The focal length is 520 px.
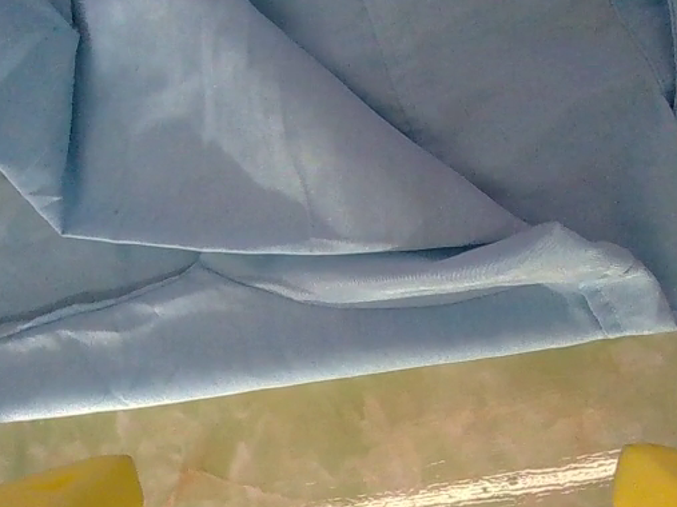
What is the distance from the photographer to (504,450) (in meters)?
0.24

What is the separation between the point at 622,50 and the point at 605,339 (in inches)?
4.78

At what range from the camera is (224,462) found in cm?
30.1

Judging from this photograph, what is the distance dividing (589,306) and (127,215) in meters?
0.24

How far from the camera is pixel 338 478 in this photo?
0.895 feet

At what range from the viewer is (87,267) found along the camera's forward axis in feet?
1.09

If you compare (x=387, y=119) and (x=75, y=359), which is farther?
(x=75, y=359)

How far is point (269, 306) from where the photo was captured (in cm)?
26.8

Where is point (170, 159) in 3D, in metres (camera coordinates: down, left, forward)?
(-0.050, 0.090, 0.285)

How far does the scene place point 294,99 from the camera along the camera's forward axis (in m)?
0.25

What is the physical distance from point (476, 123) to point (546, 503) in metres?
0.18

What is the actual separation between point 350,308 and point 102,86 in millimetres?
194

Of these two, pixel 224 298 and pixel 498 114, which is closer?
pixel 498 114

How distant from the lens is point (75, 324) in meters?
0.32

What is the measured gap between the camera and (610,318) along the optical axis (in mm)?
201

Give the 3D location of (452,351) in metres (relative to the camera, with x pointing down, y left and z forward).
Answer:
(0.044, -0.051, 0.232)

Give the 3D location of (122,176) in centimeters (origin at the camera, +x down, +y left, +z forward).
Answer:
(-4.3, 12.2, 30.1)

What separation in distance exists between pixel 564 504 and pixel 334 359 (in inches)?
4.97

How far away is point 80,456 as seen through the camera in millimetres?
345

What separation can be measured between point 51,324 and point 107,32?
17.8cm
